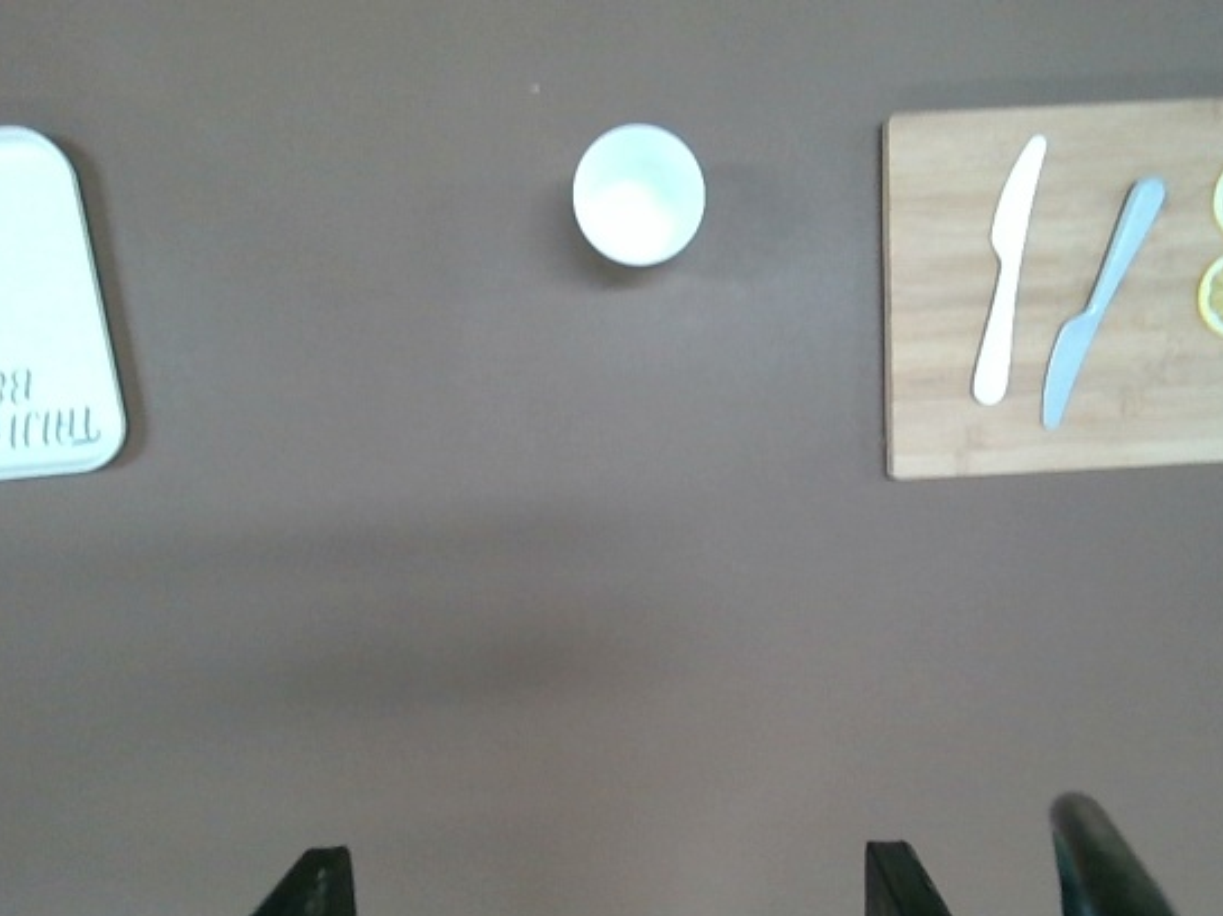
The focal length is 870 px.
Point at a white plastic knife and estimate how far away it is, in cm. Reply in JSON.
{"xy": [1015, 200], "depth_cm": 56.6}
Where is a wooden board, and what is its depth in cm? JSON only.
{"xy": [1165, 393], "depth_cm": 59.4}
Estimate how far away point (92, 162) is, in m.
0.56
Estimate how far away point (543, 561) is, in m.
0.61
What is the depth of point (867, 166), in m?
0.58
